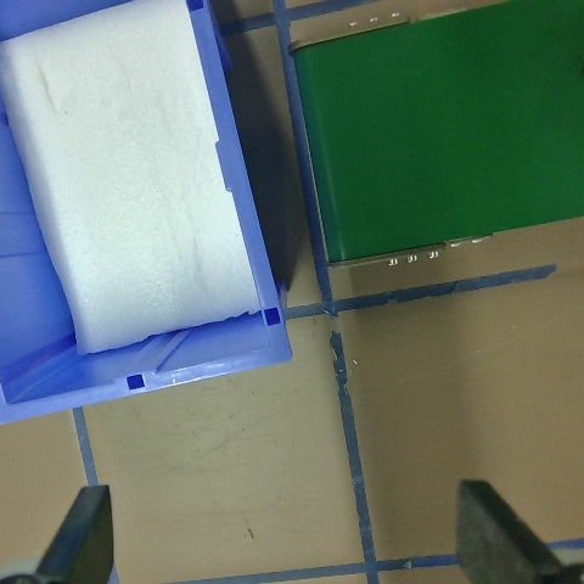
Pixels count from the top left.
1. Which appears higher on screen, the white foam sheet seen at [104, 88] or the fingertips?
The white foam sheet seen at [104, 88]
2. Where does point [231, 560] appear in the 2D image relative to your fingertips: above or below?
Below
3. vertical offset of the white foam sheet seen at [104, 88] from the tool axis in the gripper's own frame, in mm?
Up by 186 millimeters
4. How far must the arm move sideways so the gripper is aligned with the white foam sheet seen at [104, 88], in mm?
Left by 118 millimeters
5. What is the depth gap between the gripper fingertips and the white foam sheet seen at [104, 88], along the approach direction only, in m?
0.303 meters
